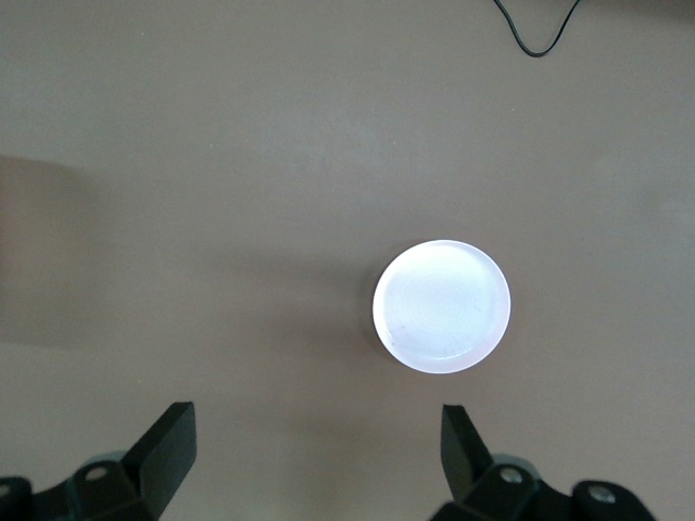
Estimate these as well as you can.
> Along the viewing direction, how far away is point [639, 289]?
roughly 578 mm
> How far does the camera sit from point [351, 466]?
roughly 620 mm
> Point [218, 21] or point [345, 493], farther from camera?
point [345, 493]
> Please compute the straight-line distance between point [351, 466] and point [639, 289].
roughly 481 mm
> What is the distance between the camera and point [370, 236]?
roughly 572 mm
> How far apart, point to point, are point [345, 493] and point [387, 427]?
roughly 123 mm
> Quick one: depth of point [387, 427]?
roughly 611 mm
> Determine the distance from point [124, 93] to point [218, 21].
roughly 157 mm
